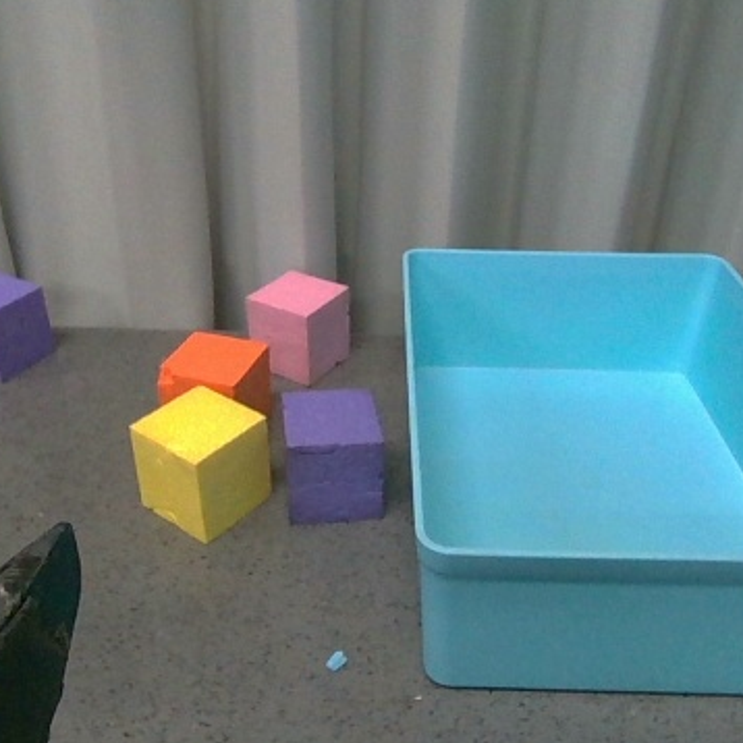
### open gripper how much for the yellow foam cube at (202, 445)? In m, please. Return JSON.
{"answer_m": 0.094}

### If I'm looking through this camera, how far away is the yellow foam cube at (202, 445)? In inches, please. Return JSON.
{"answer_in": 18.8}

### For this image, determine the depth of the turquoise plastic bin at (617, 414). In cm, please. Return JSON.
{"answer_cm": 60.9}

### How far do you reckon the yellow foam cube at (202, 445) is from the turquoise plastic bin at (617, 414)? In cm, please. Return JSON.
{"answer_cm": 31.4}

